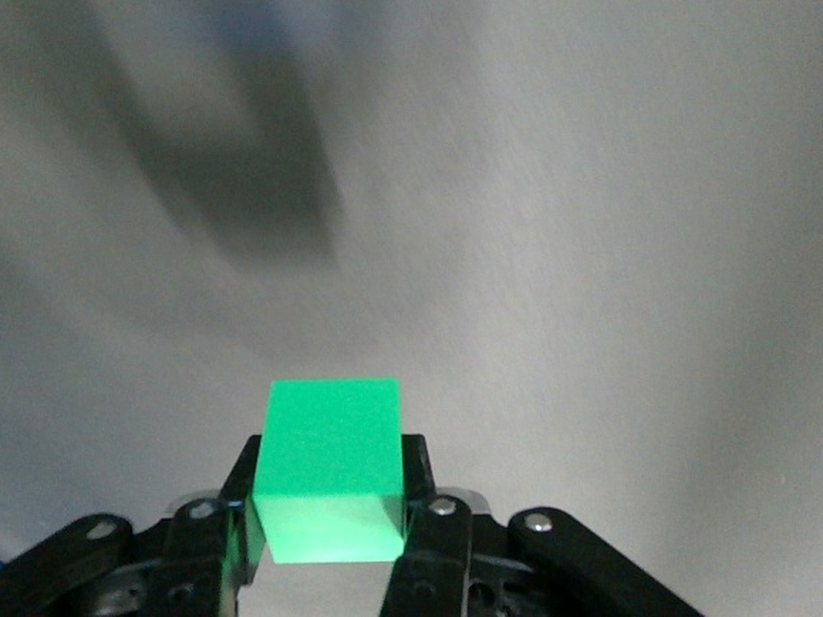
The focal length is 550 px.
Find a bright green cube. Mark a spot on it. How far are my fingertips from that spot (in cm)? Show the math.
Where the fingertips would meet: at (337, 490), depth ~ 16.4 cm
Bright green cube: at (329, 475), depth ~ 12.8 cm
Ahead = object depth - fingertip depth = 12.8 - 16.4 = -3.6 cm
Right of the fingertips ~ 0.0 cm
Down from the fingertips ~ -1.7 cm
Total distance = sqrt(ahead**2 + right**2 + down**2) = sqrt((-3.6)**2 + 0.0**2 + (-1.7)**2) = 4.0 cm
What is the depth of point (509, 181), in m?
0.175
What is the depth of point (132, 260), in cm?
19.1
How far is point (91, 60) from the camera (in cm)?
14.6
